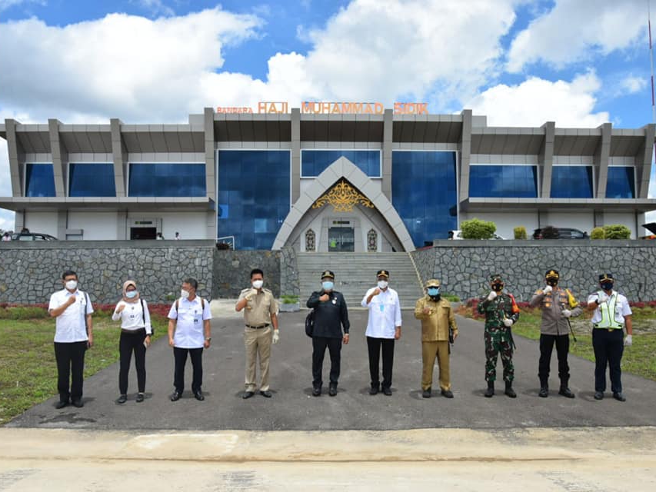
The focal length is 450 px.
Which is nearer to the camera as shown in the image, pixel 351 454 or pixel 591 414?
pixel 351 454

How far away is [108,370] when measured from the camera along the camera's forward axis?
29.0ft

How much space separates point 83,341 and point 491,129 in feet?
91.9

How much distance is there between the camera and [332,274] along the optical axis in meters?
7.12

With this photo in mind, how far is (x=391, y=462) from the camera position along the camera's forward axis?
4489mm

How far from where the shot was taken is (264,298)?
6970 millimetres

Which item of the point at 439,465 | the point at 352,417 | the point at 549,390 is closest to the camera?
the point at 439,465

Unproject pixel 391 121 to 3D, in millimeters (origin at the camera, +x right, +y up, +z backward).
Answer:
(3944, 7748, -28239)

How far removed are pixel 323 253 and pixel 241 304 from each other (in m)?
16.3

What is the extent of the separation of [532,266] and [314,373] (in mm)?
15538

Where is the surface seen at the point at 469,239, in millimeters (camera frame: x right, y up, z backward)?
(6227, 289, -19833)

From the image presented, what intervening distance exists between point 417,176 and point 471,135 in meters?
4.29

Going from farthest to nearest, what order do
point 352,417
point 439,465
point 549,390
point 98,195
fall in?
point 98,195
point 549,390
point 352,417
point 439,465

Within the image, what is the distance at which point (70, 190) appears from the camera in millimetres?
29712

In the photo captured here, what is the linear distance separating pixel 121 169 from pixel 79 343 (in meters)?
25.4

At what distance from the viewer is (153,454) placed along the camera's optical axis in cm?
473

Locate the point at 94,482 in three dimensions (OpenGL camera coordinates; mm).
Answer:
(-2054, -2079, -4034)

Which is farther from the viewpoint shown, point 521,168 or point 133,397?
point 521,168

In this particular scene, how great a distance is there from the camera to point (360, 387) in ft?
24.3

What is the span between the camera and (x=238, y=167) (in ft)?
97.0

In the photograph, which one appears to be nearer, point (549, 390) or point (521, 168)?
point (549, 390)

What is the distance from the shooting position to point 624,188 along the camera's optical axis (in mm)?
30263

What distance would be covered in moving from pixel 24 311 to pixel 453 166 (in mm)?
24525
